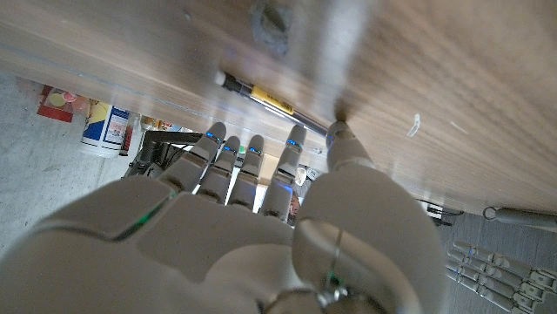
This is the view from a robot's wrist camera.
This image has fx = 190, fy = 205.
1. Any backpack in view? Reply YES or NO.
NO
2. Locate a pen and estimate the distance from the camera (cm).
x=260, y=98, 13 cm
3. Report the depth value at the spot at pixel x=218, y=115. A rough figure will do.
approximately 24 cm
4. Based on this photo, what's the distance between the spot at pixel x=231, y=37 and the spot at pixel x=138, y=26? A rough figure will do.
approximately 5 cm
